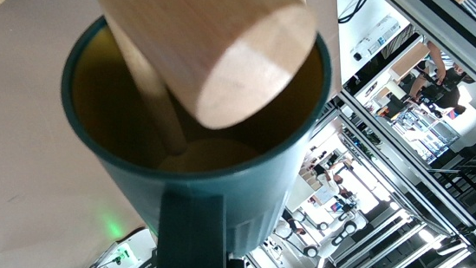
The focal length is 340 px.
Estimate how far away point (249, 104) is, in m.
0.08
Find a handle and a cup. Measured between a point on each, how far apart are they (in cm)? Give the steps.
Handle: at (191, 230), depth ≈ 9.3 cm
Cup: at (212, 200), depth ≈ 9.5 cm
Difference across the image ≈ 1.0 cm
Depth difference = 9.5 - 9.3 = 0.2 cm
Distance = √(difference across the image² + depth difference²) = √(1.0² + 0.2²) = 1.0 cm
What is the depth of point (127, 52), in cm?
10.5
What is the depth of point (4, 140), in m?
0.44
